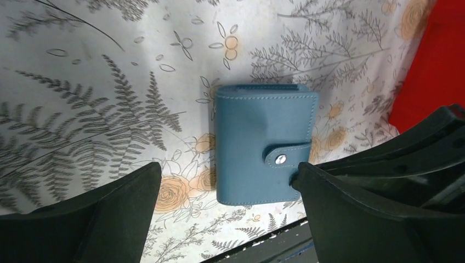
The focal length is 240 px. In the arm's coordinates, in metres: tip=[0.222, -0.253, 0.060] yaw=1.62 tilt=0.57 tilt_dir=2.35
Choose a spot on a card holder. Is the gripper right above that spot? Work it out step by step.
Card holder: at (265, 112)
Going straight down, the gripper lands at: (203, 129)
Offset right in the picture ≈ 0.036 m
Offset up in the picture ≈ 0.021 m
Picture right, in the arm's axes = (cos(yaw), sin(yaw)) = (cos(1.62), sin(1.62)) = (-0.049, 0.999)
Picture up, in the arm's axes = (-sin(yaw), cos(yaw)) = (-0.999, -0.049)
Move = offset right * picture right + offset up * picture up = 0.036 * (-0.049, 0.999) + 0.021 * (-0.999, -0.049) = (-0.023, 0.035) m
New position = tip + move = (0.222, -0.253) + (-0.023, 0.035) = (0.199, -0.218) m
Distance to move = sqrt((-0.023)^2 + 0.035^2) = 0.042 m
Lined up (within 0.02 m)? 0.042 >= 0.02, so no
